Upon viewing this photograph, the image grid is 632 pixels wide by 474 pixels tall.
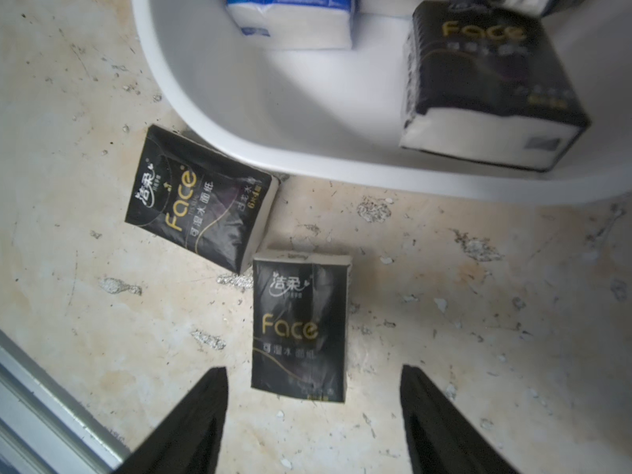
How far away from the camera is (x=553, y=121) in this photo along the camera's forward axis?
0.254 ft

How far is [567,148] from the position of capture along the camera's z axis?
0.272 feet

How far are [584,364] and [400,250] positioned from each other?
10.2 cm

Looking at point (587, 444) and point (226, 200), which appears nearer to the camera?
point (226, 200)

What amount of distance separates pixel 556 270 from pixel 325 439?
0.14 meters

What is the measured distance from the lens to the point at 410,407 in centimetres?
8.9

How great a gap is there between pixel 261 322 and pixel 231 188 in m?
0.06

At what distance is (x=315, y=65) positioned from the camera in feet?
0.43

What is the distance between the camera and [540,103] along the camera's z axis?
0.08m

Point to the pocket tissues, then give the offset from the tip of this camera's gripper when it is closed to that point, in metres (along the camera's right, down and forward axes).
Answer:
(300, 328), offset (-0.003, -0.011, 0.023)

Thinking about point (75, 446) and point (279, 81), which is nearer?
point (279, 81)

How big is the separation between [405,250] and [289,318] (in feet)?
0.22

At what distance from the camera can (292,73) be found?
0.436 feet

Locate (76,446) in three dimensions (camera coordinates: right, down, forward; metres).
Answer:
(-0.156, 0.127, 0.166)

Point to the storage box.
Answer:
[263, 114]

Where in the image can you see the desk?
(37, 143)

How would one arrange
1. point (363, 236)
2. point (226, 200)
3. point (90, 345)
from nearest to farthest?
point (226, 200)
point (363, 236)
point (90, 345)

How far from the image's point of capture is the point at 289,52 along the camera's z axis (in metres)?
0.13

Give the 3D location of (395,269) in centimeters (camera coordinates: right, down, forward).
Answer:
(4.1, 1.5, 13.9)

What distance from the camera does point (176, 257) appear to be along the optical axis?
14.8 centimetres
